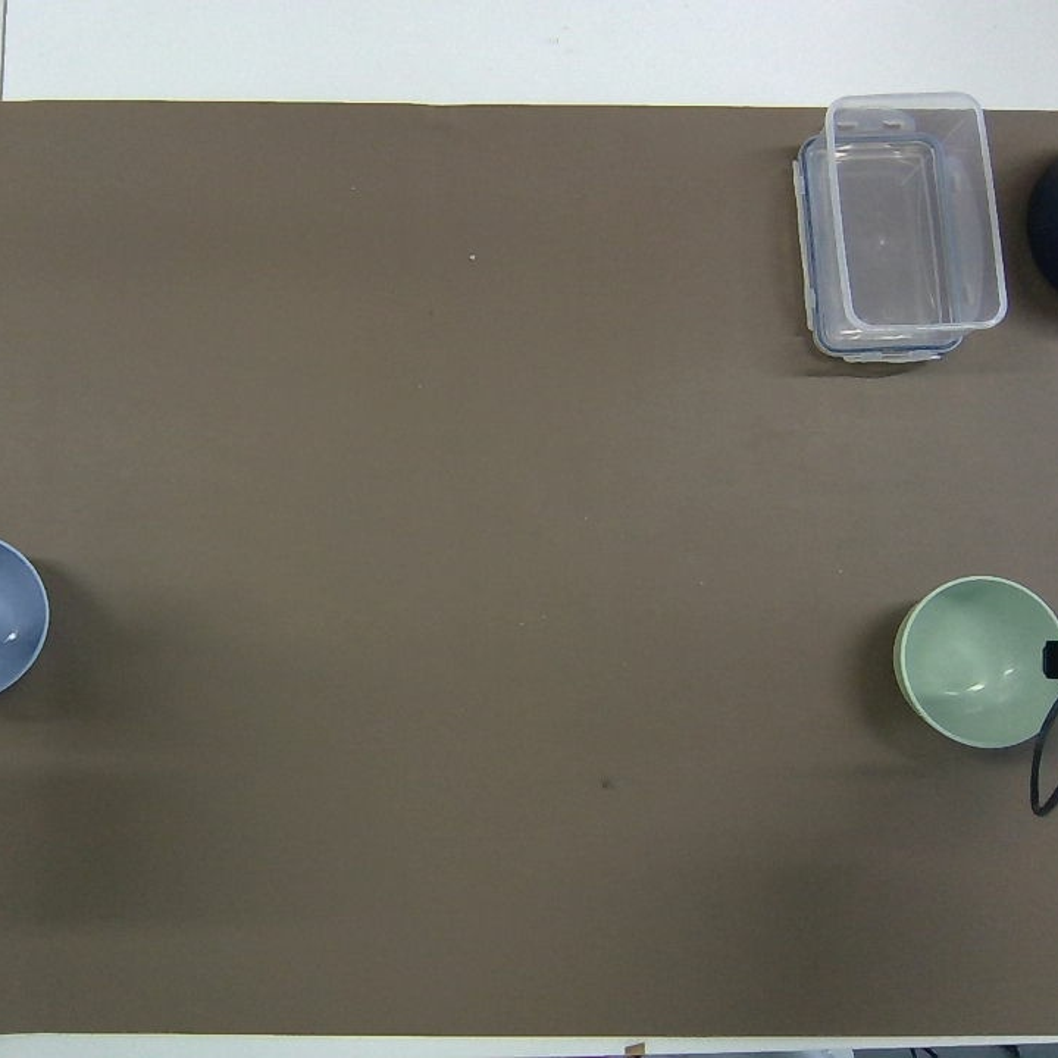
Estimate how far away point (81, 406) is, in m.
0.875
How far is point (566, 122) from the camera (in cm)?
89.5
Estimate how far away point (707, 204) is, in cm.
88.9
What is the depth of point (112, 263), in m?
0.886
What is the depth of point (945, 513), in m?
0.853
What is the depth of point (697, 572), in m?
0.854
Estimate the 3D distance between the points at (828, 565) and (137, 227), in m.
0.666
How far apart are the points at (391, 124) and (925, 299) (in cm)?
49.3
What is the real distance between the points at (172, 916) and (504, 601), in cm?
37.4
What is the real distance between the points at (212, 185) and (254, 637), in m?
0.401
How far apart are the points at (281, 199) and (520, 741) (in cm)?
51.5
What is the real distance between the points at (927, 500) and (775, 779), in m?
0.270
